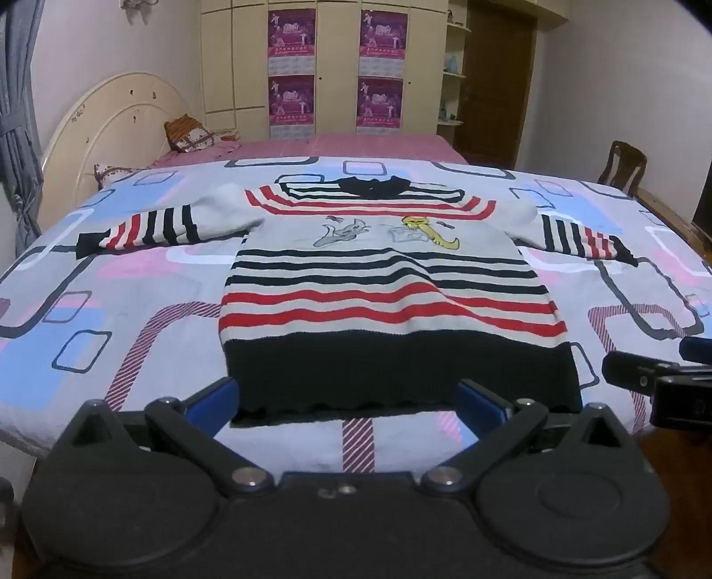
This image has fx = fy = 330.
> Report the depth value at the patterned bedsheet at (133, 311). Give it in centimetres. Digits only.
35.1
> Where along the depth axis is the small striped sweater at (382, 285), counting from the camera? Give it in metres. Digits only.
0.405
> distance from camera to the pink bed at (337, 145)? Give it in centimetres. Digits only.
185.2
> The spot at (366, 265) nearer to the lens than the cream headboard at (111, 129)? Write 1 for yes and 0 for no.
1
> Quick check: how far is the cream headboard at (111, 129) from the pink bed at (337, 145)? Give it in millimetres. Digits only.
1315
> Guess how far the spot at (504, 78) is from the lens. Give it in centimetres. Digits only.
264.8
